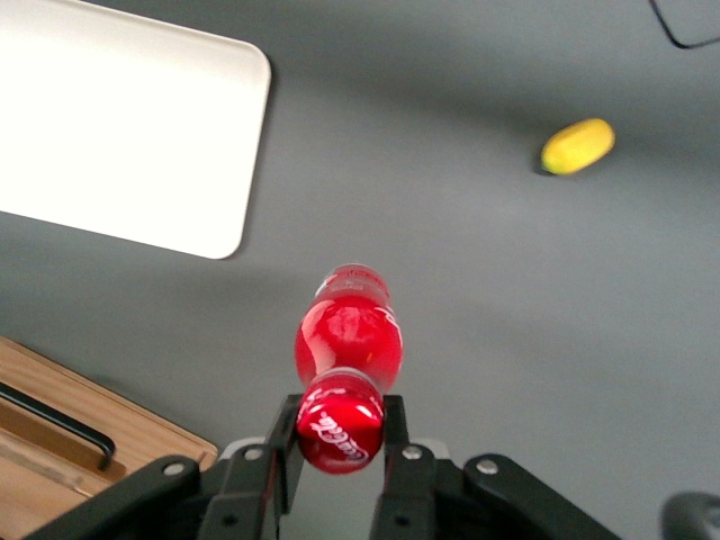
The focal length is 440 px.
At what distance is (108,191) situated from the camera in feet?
1.81

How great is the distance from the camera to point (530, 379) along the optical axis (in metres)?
0.60

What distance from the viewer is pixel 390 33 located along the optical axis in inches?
20.64

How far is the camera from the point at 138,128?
1.770ft

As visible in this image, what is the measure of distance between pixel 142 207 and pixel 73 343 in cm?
21.6

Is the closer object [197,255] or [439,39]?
[439,39]

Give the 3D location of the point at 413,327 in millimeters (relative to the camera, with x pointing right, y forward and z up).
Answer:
(65, 589, -78)

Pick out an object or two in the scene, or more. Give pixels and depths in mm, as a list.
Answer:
- bottle [345,339]: 173 mm

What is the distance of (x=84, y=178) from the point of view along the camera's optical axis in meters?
0.55

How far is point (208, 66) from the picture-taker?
1.731 ft

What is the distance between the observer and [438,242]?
1.869 feet

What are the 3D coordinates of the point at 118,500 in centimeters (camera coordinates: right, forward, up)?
(-5.4, 9.4, -5.0)

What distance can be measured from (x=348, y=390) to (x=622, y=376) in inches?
24.22

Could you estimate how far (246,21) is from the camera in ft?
1.71

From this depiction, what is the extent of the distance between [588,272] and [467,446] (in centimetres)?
29.6

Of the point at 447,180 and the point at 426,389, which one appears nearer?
the point at 447,180

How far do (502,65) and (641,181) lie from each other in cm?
23.7
